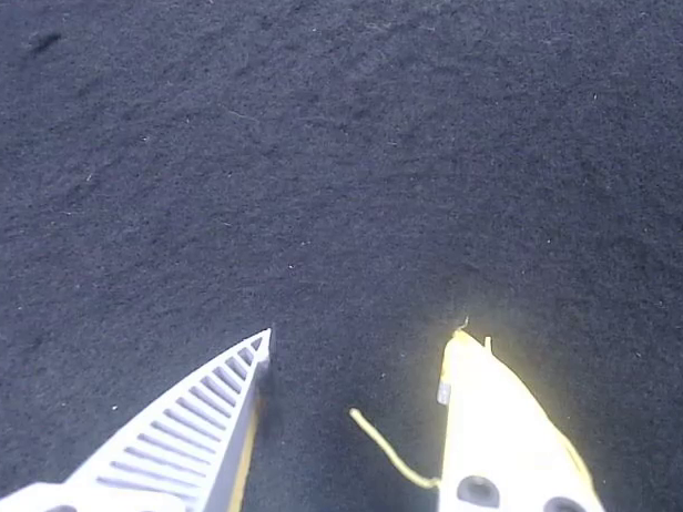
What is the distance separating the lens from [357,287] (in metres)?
0.19

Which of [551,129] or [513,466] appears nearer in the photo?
[513,466]

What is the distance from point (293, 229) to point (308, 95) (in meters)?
0.06

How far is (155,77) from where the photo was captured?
0.668ft

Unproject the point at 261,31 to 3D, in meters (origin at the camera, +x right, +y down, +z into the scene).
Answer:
(-0.035, -0.098, 0.218)

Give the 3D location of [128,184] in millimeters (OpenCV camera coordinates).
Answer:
(-80, -27, 187)

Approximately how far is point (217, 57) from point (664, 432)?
0.737ft

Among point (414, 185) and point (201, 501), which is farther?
point (414, 185)

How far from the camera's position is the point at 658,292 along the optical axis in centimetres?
20.1

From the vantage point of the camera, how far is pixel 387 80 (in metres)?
0.22

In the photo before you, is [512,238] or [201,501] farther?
[512,238]

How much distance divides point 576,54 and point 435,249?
12.3 centimetres

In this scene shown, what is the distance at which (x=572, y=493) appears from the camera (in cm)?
7.6

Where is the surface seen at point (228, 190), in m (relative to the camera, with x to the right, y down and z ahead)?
(-0.043, -0.025, 0.192)

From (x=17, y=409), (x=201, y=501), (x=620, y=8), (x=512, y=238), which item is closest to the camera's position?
(x=201, y=501)

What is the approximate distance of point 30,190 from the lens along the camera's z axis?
181 millimetres

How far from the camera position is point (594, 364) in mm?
188

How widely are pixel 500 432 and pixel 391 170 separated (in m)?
0.13

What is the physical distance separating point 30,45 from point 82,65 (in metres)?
0.02

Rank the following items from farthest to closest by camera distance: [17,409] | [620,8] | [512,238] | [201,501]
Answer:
[620,8] → [512,238] → [17,409] → [201,501]

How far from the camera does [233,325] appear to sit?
175 millimetres

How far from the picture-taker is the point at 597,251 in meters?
0.20

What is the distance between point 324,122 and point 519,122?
85mm
